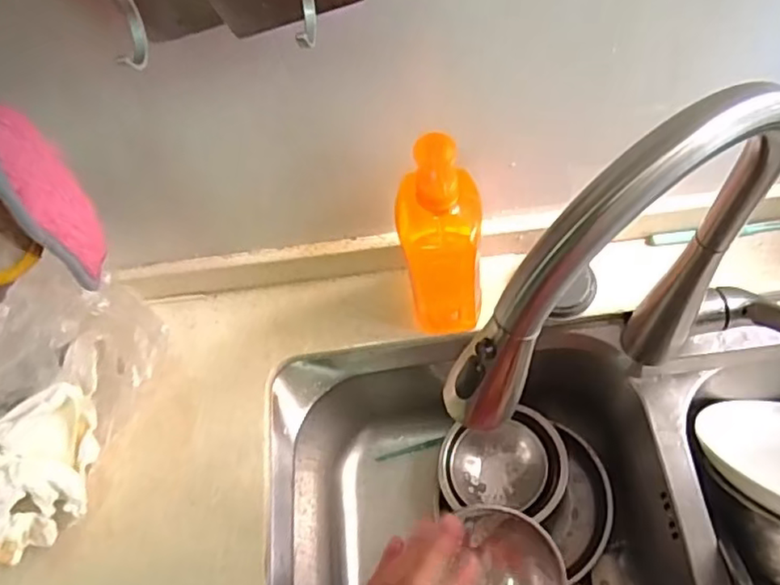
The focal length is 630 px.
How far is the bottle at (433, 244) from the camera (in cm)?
57.1
